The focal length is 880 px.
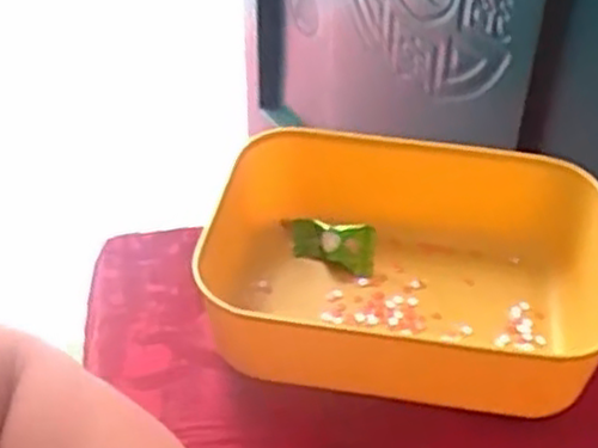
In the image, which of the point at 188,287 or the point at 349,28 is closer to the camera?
the point at 188,287

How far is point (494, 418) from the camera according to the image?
0.40 meters

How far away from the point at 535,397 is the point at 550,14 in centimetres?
46.7

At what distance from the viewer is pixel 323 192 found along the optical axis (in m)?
0.50

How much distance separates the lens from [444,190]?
19.29 inches

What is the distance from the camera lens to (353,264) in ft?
1.56

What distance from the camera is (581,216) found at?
1.527 feet

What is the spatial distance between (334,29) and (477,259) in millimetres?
678

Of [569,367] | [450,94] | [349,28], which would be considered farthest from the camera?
[349,28]

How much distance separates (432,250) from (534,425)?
0.12 meters

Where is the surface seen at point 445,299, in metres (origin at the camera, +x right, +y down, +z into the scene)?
(0.078, 0.040, 0.467)

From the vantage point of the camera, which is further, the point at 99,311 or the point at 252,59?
the point at 252,59

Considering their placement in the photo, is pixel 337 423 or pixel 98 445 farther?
pixel 337 423

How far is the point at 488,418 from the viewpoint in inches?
15.83

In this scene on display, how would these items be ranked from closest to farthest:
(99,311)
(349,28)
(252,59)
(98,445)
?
(98,445), (99,311), (349,28), (252,59)

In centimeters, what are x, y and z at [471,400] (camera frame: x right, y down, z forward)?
(7.7, 7.9, 39.3)

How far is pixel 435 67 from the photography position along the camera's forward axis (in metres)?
0.90

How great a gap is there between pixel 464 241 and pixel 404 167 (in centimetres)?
5.5

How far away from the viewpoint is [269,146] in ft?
1.58

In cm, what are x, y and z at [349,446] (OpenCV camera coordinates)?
(2.3, 9.9, 39.6)

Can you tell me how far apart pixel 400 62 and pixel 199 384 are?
59.0 cm

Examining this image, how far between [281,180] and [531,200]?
13.8cm

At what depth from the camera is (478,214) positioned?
0.49m
